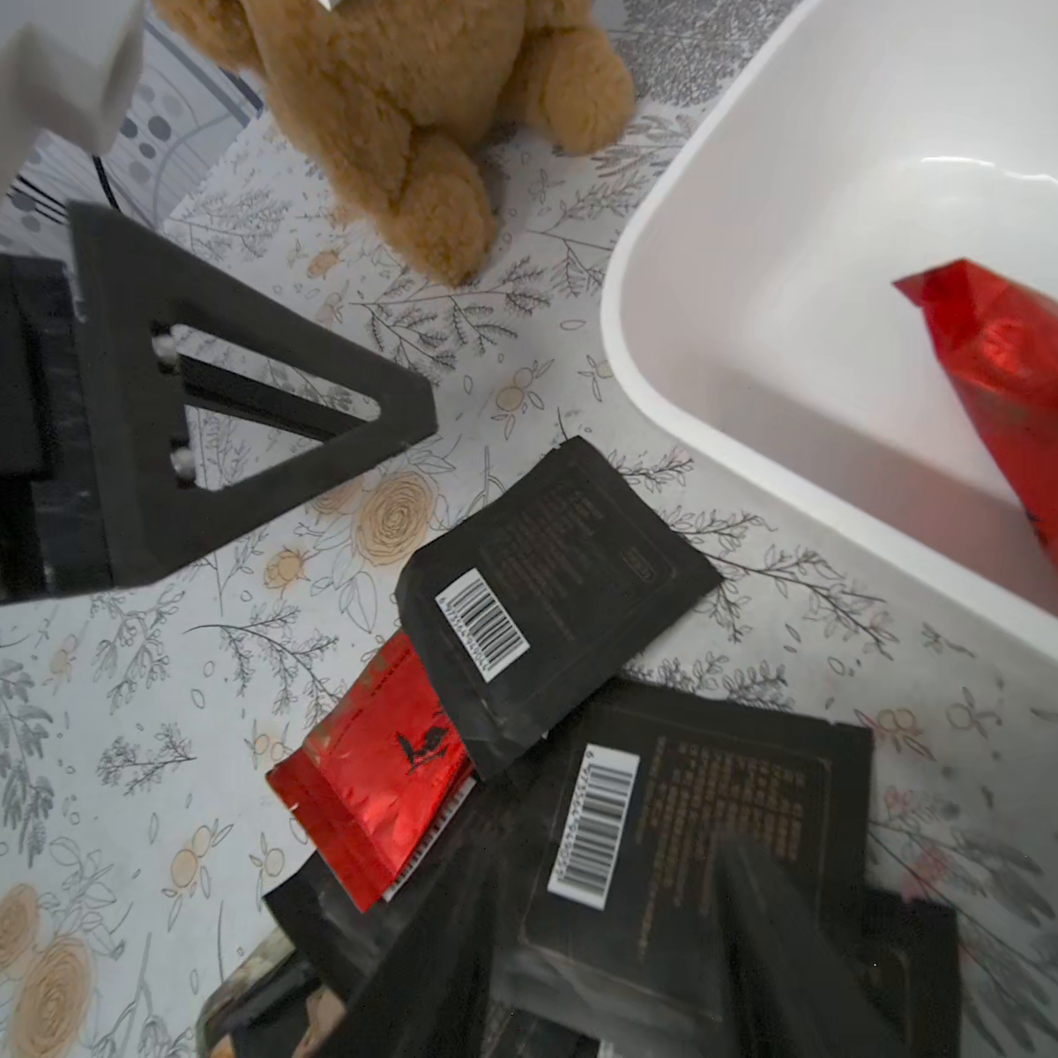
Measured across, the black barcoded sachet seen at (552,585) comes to 3.4 in.
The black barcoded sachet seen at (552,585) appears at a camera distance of 7.5 in.
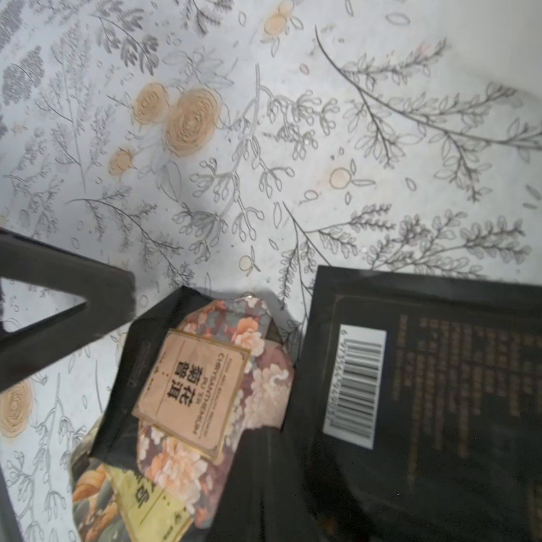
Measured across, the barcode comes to 0.6 in.
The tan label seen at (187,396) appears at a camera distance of 4.8 in.
